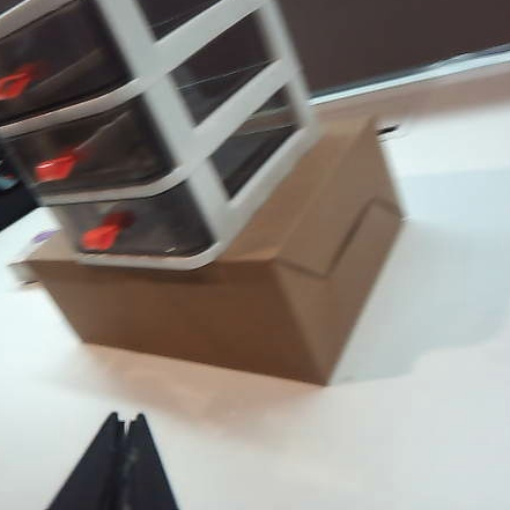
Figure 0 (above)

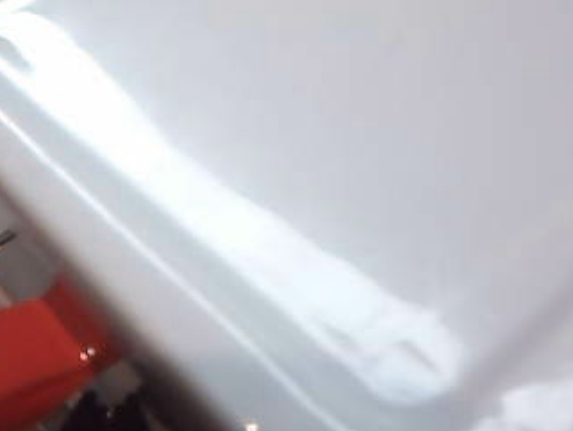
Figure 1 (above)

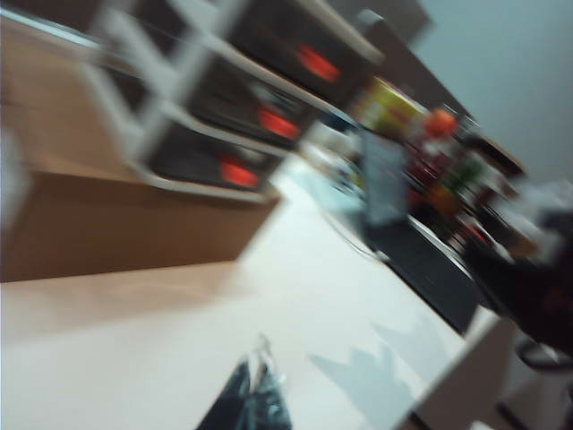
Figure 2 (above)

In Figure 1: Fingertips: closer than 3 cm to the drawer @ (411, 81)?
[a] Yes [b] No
b
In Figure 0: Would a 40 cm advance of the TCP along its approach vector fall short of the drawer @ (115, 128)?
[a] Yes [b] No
b
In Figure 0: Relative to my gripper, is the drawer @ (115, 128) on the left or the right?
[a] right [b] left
b
